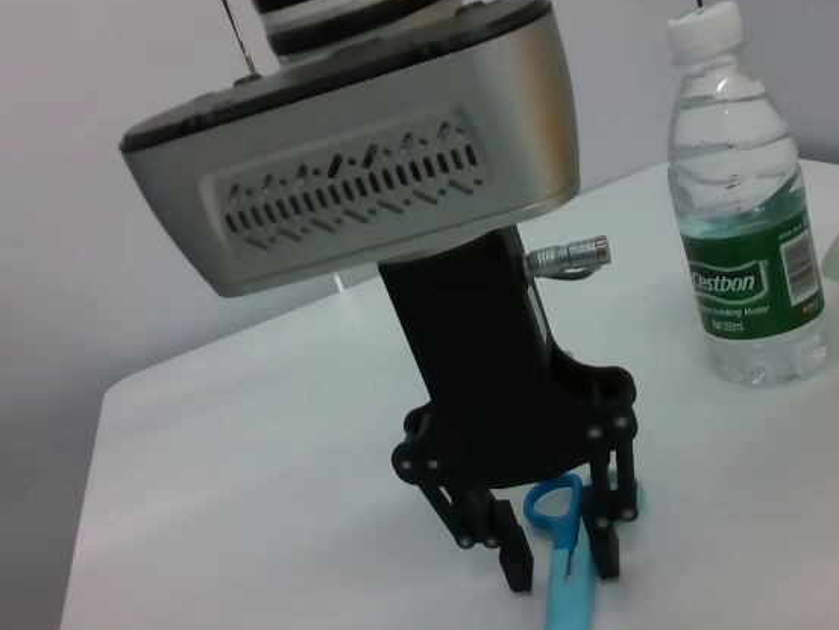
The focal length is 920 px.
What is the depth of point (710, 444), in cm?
42.3
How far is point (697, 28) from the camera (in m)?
0.396
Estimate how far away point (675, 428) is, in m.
0.444
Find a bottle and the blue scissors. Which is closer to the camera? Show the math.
Bottle: at (733, 172), depth: about 41.0 cm
Blue scissors: at (571, 563), depth: about 36.6 cm
Depths: 36.6 < 41.0
Closer to the camera: blue scissors
